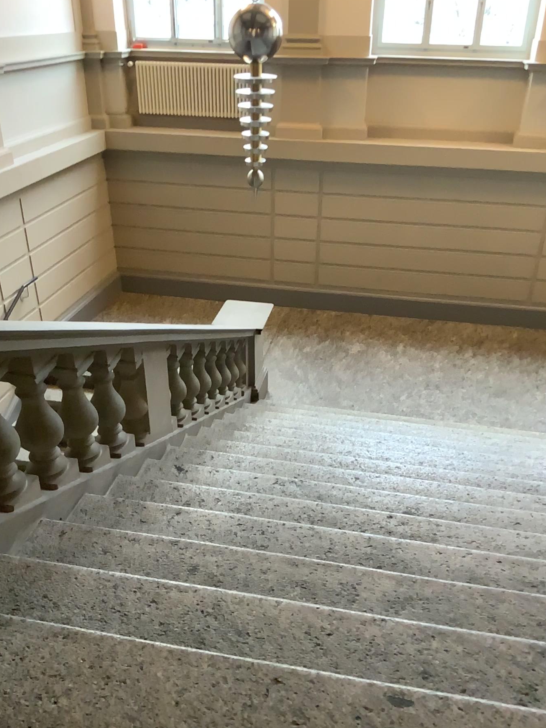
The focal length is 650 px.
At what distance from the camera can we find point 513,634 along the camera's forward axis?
1.93 meters

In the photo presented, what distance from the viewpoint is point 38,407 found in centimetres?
243

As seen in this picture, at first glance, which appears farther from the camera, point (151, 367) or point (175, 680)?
point (151, 367)

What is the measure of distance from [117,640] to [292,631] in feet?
1.68

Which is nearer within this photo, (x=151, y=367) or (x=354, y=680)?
(x=354, y=680)

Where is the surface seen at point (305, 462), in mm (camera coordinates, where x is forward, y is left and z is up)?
(3963, -194, -603)

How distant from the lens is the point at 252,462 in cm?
383

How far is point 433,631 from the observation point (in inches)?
75.8

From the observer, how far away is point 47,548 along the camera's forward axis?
7.52ft

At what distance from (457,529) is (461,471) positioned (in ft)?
3.61

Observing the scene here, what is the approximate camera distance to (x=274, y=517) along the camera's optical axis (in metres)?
2.87

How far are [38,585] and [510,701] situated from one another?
1.39 m

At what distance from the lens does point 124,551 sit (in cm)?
233

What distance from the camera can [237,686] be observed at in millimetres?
1555

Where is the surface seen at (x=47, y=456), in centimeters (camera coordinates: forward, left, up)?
(254, 88, -36)

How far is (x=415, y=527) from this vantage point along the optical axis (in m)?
2.95

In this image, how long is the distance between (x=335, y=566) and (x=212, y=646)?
2.36 feet

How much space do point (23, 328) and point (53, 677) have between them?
1124 mm

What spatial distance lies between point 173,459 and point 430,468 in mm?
1592

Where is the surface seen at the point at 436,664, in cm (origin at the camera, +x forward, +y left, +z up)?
(176, -44, -82)
